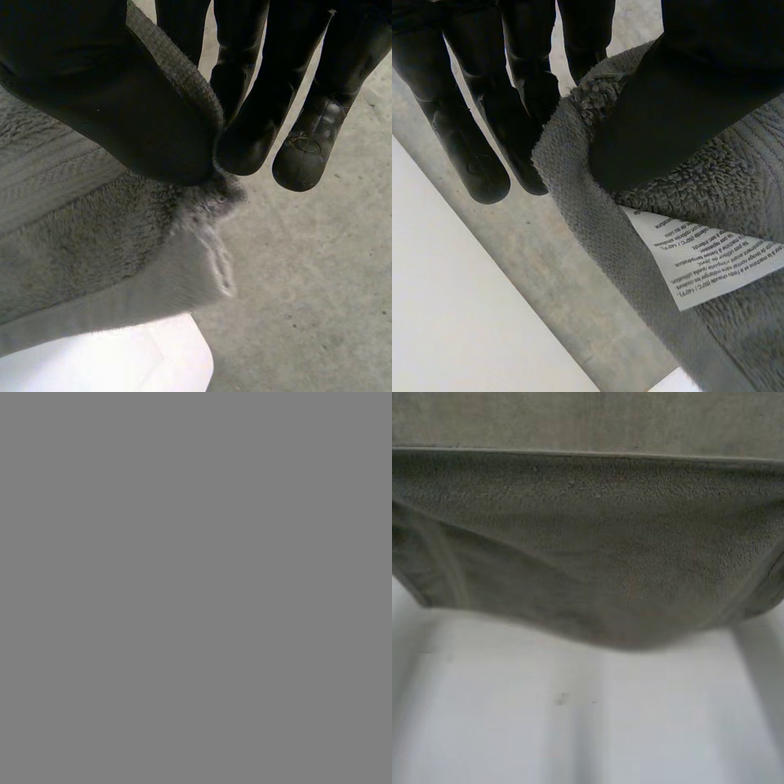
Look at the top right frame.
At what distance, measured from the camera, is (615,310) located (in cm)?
73.3

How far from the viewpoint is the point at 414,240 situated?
579 mm

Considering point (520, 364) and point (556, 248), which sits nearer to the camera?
point (520, 364)

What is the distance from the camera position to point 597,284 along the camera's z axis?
73.6cm

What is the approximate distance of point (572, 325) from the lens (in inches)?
29.08

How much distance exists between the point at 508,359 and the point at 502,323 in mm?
72

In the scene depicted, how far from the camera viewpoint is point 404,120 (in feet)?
2.52

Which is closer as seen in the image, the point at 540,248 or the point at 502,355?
the point at 502,355

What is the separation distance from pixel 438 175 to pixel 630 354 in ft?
2.02

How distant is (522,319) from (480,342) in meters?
0.14

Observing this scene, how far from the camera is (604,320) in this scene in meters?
0.73

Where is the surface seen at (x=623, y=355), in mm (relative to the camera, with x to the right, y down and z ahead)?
(79, 366, 731)

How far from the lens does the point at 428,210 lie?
675 mm

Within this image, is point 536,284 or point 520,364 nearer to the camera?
point 520,364

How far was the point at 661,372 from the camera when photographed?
725 mm

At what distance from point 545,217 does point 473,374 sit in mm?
354

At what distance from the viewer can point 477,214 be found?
2.478ft

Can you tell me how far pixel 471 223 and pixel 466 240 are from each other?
5.7cm

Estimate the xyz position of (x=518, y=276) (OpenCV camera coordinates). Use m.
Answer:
(-0.165, 0.190, 0.748)

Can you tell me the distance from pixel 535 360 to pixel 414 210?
0.39 metres

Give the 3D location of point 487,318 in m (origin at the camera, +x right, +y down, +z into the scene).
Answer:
(-0.188, 0.229, 0.586)
